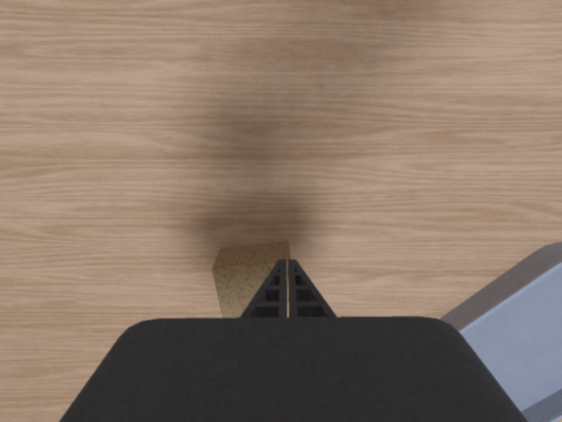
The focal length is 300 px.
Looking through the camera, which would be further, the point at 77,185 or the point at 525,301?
the point at 525,301

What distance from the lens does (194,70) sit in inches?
7.84

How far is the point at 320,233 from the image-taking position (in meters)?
0.242

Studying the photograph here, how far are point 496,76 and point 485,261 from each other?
144 mm

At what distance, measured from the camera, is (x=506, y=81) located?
0.200 meters

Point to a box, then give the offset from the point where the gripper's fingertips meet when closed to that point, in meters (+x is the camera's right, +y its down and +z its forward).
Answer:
[245, 273], offset (-0.029, 0.016, 0.070)

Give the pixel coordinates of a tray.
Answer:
(521, 331)

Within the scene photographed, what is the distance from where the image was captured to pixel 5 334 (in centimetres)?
28.2

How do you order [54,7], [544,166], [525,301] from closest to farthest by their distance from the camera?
[54,7]
[544,166]
[525,301]

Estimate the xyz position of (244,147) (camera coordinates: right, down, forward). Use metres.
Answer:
(-0.027, -0.047, 0.217)

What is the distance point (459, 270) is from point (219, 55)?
0.252 m

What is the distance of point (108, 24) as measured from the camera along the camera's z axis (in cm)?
19.0

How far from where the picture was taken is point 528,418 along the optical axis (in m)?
0.303

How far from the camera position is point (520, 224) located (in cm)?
23.8

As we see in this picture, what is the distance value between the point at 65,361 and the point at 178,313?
133 millimetres

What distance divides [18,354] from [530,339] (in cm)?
48.9

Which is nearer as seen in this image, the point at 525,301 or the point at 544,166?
the point at 544,166

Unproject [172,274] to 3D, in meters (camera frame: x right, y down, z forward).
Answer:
(-0.094, 0.055, 0.257)

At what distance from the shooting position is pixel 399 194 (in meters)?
0.229
